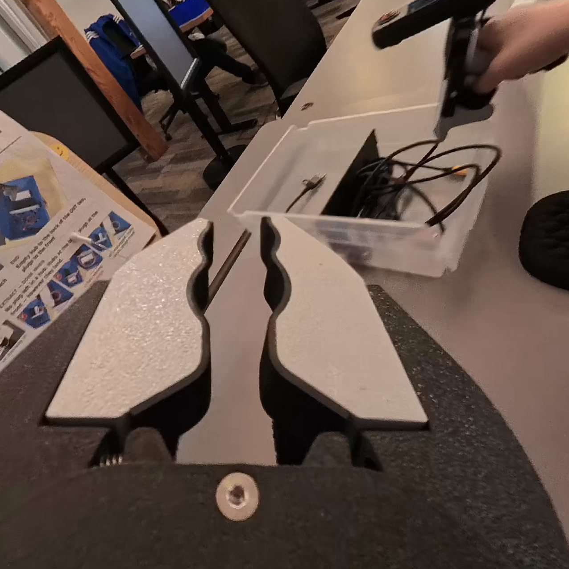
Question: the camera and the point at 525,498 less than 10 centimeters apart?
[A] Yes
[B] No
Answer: A

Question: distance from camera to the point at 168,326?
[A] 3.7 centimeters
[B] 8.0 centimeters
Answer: B

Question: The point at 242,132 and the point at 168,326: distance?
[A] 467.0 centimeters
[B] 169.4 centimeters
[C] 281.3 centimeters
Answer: C

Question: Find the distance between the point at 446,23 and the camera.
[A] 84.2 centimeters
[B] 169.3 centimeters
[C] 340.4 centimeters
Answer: A

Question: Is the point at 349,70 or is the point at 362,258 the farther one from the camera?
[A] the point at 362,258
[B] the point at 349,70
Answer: B

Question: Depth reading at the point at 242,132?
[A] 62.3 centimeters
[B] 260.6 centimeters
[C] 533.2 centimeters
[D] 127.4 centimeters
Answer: B

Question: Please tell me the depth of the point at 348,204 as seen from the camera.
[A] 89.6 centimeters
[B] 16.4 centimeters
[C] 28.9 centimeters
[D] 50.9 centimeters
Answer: D

